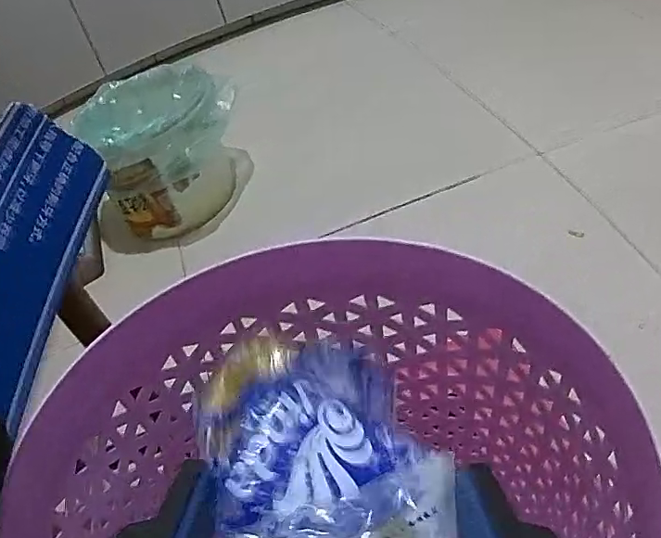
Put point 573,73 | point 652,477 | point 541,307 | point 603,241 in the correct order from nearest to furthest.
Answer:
point 652,477 → point 541,307 → point 603,241 → point 573,73

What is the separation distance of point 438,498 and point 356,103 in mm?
1074

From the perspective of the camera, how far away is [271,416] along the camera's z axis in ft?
0.356

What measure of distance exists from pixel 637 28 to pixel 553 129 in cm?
54.4

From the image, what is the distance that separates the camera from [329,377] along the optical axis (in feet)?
0.385

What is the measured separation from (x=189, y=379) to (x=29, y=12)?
1.446 meters

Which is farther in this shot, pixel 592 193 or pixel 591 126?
pixel 591 126

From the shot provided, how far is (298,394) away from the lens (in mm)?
112

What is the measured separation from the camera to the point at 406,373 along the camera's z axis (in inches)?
10.00

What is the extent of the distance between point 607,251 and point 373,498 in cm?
72.8

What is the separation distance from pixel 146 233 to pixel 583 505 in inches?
34.20

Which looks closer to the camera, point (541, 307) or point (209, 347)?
point (541, 307)

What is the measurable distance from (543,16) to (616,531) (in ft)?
4.551

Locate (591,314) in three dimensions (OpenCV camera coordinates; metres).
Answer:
(0.326, 0.052, 0.658)

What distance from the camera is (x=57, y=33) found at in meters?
1.320

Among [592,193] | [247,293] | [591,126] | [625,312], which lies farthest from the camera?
[591,126]

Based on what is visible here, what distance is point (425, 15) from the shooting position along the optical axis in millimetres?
1356

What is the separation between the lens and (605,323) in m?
0.646

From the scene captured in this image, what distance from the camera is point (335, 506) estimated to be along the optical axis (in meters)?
0.099

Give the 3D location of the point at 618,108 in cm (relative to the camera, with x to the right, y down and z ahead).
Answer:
(53.6, -31.3, 94.3)

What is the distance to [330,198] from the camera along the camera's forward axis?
3.017 feet

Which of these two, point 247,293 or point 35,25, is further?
point 35,25

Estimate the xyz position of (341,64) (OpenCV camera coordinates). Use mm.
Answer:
(25, -469, 1247)
